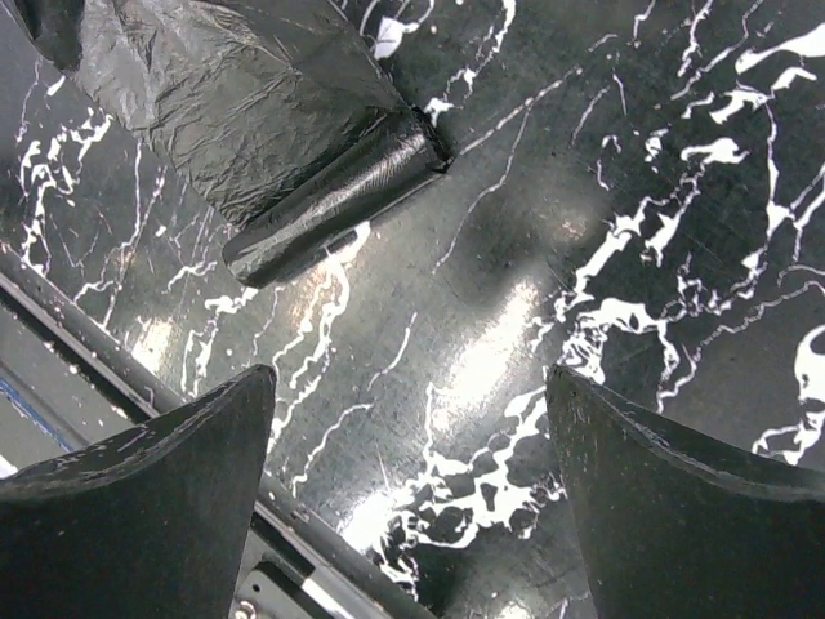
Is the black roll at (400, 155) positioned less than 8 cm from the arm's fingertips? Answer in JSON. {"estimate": false}
